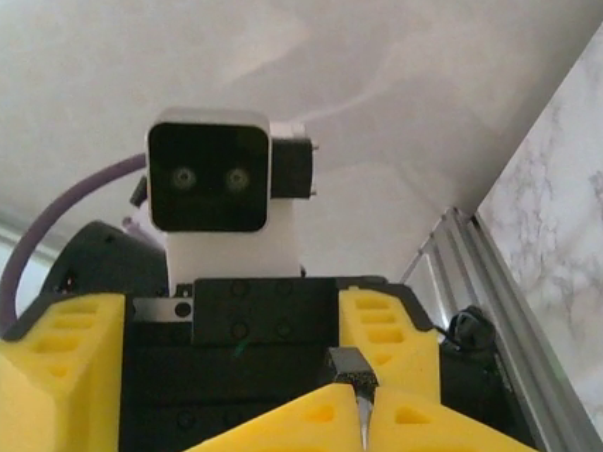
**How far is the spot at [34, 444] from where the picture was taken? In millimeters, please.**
~126 mm

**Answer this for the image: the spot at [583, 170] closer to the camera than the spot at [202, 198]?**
No

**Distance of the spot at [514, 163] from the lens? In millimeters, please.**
~588 mm

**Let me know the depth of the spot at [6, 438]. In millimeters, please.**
~133 mm

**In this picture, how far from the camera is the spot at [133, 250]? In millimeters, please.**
~289 mm

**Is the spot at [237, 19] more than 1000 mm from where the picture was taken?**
No

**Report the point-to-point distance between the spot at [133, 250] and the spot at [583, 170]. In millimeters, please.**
~370 mm

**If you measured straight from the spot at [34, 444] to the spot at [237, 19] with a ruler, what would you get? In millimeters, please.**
~579 mm

